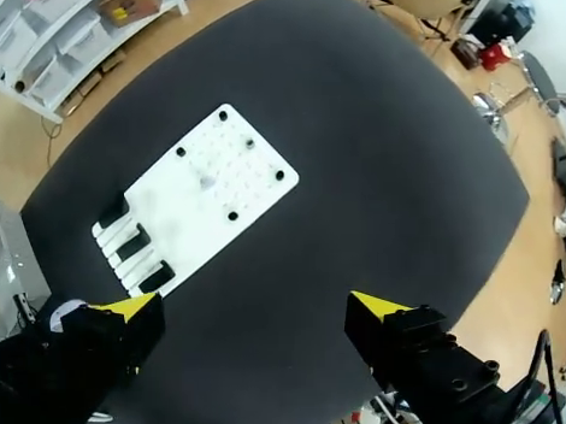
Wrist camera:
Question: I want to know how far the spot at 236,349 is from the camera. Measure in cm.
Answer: 31.2 cm

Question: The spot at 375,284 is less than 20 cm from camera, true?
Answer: No

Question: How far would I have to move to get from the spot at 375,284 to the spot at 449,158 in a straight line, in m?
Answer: 0.236 m

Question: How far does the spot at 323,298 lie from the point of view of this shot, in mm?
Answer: 321 mm

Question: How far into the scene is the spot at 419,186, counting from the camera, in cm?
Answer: 33.7 cm

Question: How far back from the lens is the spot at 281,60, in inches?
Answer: 14.2 in

